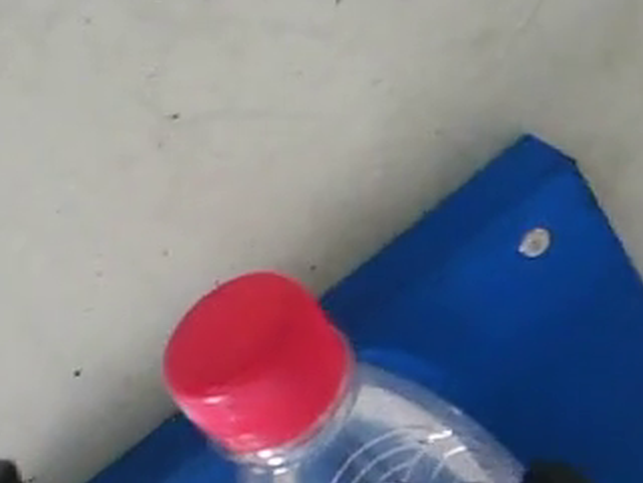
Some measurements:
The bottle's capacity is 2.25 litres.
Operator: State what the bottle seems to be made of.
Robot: The bottle seems to be made of clear plastic.
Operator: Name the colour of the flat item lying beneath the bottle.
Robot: The item beneath the bottle is blue.
Operator: Distance of the spot at pixel 551,373 from the lens?
Robot: about 26.0 centimeters
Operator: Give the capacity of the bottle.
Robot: 2.25 litres
Operator: What's the z-distance of the spot at 175,61 from the camera?
Robot: about 22.1 centimeters
Operator: Quick sanity check: the spot at 47,375 more than 60 centimeters out from the camera? (yes/no)
Robot: no
Operator: dist the red cap at pixel 254,355 to the spot at pixel 551,373?
Robot: about 11.1 centimeters
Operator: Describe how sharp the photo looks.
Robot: The photo looks somewhat soft and blurry.
